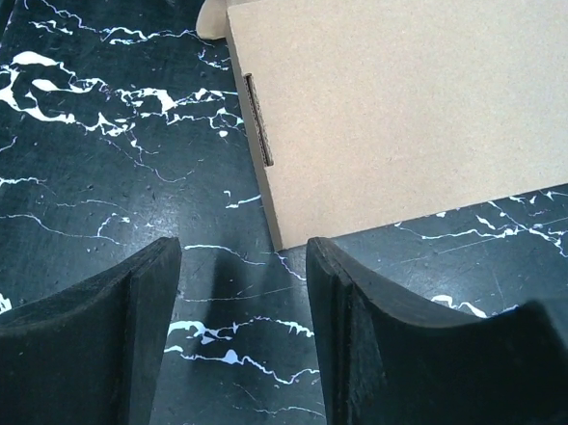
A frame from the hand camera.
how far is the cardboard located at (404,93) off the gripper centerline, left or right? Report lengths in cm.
8.3 right
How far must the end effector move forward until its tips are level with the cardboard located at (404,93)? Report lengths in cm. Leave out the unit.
8.1
